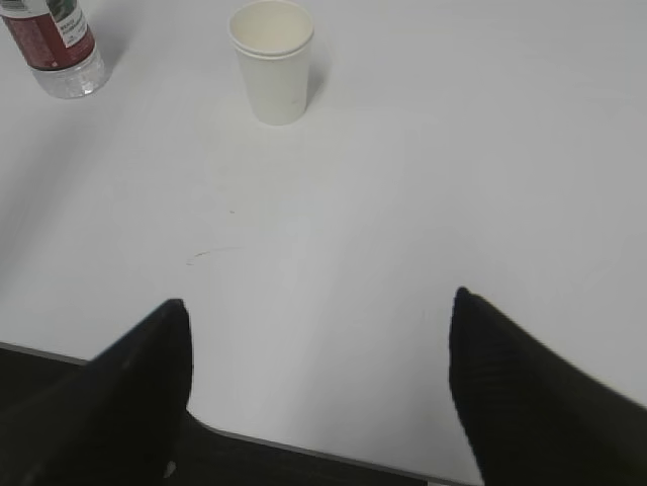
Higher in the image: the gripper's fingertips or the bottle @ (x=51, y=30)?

the bottle @ (x=51, y=30)

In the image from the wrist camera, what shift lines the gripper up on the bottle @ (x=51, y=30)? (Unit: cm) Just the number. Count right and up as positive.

[-22.5, 4.7]

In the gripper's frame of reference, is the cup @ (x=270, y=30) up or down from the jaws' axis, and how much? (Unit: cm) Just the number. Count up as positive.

4.7

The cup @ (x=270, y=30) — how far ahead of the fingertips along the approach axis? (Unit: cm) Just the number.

37.1

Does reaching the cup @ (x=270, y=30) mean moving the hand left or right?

left

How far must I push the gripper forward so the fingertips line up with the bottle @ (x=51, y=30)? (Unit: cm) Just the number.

36.7

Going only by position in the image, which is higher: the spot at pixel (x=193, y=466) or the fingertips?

the fingertips

